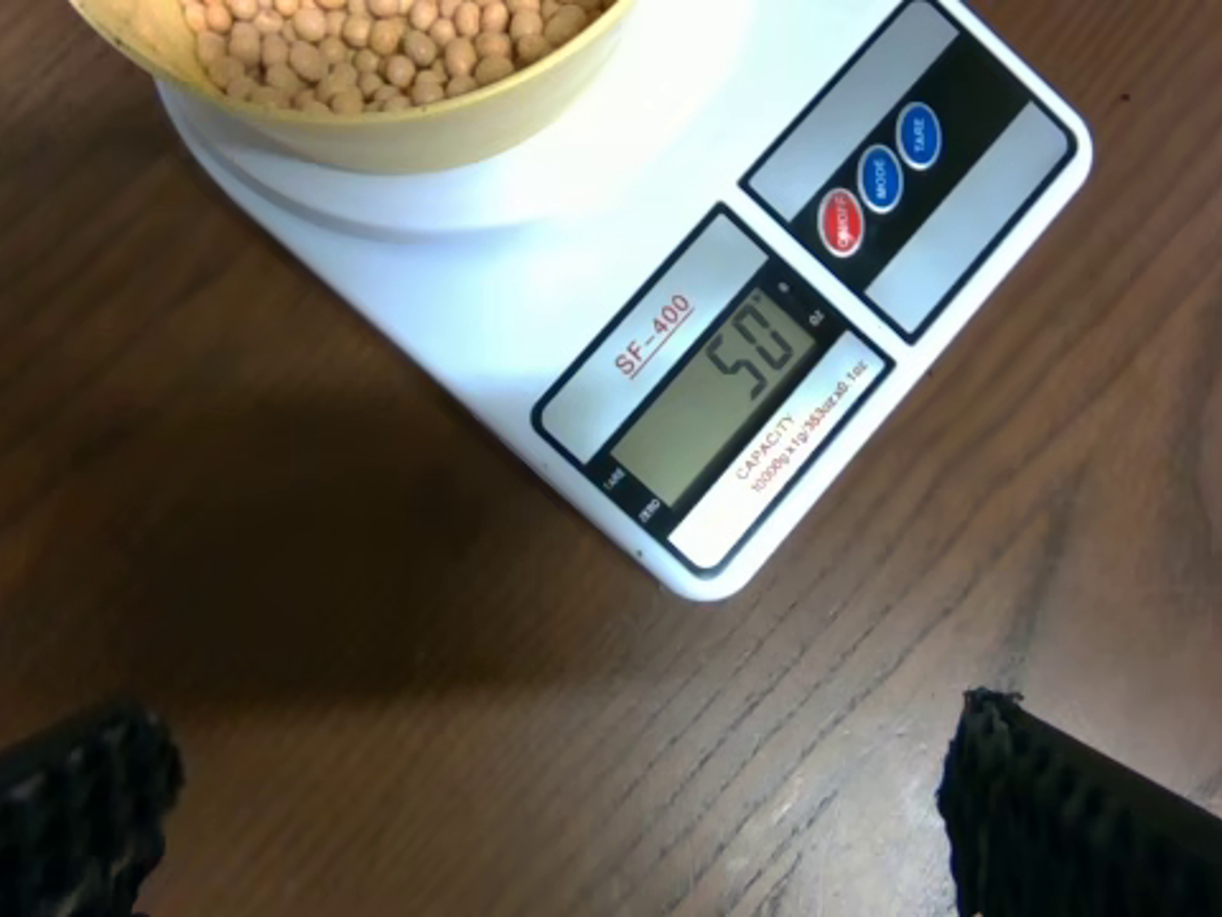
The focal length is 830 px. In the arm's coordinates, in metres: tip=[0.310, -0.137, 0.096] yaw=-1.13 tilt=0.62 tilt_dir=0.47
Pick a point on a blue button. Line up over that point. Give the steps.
Blue button: at (920, 131)
Where the gripper would land: (569, 678)
Error right in the image ≈ 0.081 m
Error up in the image ≈ 0.125 m
Image right, in the arm's axes = (cos(yaw), sin(yaw)) = (cos(-1.13), sin(-1.13)) = (0.427, -0.904)
Image up, in the arm's axes = (-sin(yaw), cos(yaw)) = (0.904, 0.427)
Move = error right × image right + error up × image up = 0.081 × (0.427, -0.904) + 0.125 × (0.904, 0.427) = (0.148, -0.020) m
Goal = tip + move = (0.310, -0.137) + (0.148, -0.020) = (0.458, -0.157) m
Distance to move = √(0.148² + (-0.020)²) = 0.149 m
Lined up already (within 0.02 m)? 0.149 ≥ 0.02, so no
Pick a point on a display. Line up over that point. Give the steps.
Display: at (721, 390)
Where the gripper would land: (569, 678)
Error right in the image ≈ 0.033 m
Error up in the image ≈ 0.062 m
Image right, in the arm's axes = (cos(yaw), sin(yaw)) = (cos(-1.13), sin(-1.13)) = (0.427, -0.904)
Image up, in the arm's axes = (-sin(yaw), cos(yaw)) = (0.904, 0.427)
Move = error right × image right + error up × image up = 0.033 × (0.427, -0.904) + 0.062 × (0.904, 0.427) = (0.070, -0.003) m
Goal = tip + move = (0.310, -0.137) + (0.070, -0.003) = (0.380, -0.140) m
Distance to move = √(0.070² + (-0.003)²) = 0.070 m
Lined up already (within 0.02 m)? 0.070 ≥ 0.02, so no
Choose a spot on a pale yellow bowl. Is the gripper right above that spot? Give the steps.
Pale yellow bowl: at (444, 136)
Where the gripper would land: (569, 678)
Error right in the image ≈ -0.023 m
Error up in the image ≈ 0.099 m
Image right, in the arm's axes = (cos(yaw), sin(yaw)) = (cos(-1.13), sin(-1.13)) = (0.427, -0.904)
Image up, in the arm's axes = (-sin(yaw), cos(yaw)) = (0.904, 0.427)
Move = error right × image right + error up × image up = -0.023 × (0.427, -0.904) + 0.099 × (0.904, 0.427) = (0.080, 0.063) m
Goal = tip + move = (0.310, -0.137) + (0.080, 0.063) = (0.390, -0.074) m
Distance to move = √(0.080² + 0.063²) = 0.102 m
Lined up (within 0.02 m)? 0.102 ≥ 0.02, so no
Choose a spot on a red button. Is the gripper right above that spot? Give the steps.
Red button: at (841, 207)
Where the gripper would land: (569, 678)
Error right in the image ≈ 0.062 m
Error up in the image ≈ 0.106 m
Image right, in the arm's axes = (cos(yaw), sin(yaw)) = (cos(-1.13), sin(-1.13)) = (0.427, -0.904)
Image up, in the arm's axes = (-sin(yaw), cos(yaw)) = (0.904, 0.427)
Move = error right × image right + error up × image up = 0.062 × (0.427, -0.904) + 0.106 × (0.904, 0.427) = (0.122, -0.011) m
Goal = tip + move = (0.310, -0.137) + (0.122, -0.011) = (0.432, -0.148) m
Distance to move = √(0.122² + (-0.011)²) = 0.122 m
Lined up (within 0.02 m)? 0.122 ≥ 0.02, so no
